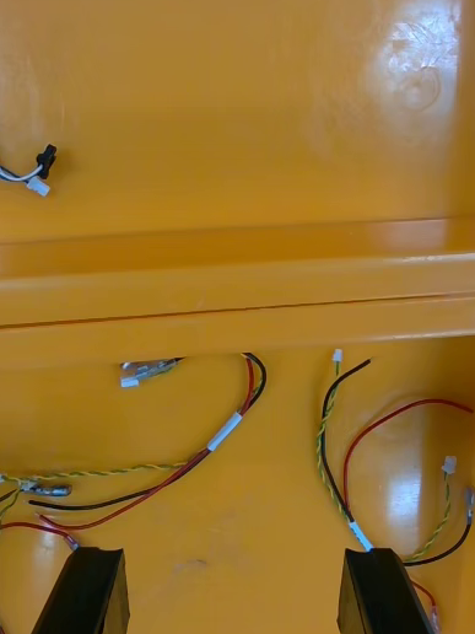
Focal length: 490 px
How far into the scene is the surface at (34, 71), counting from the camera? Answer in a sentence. From where the picture was taken, the surface at (34, 71) is about 7.5 in away.
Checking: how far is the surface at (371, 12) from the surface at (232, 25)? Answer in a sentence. From the surface at (371, 12) to the surface at (232, 25) it is 2.2 in.
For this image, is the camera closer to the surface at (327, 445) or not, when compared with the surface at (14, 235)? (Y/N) N
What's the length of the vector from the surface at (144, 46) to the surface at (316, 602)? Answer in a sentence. A straight line from the surface at (144, 46) to the surface at (316, 602) would be 11.8 in long.
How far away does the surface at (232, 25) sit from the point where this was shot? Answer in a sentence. The camera is separated from the surface at (232, 25) by 7.6 in.
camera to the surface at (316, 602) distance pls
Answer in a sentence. The camera is separated from the surface at (316, 602) by 11.0 in.
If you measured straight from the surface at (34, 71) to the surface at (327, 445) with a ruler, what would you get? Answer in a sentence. The surface at (34, 71) and the surface at (327, 445) are 8.5 in apart.
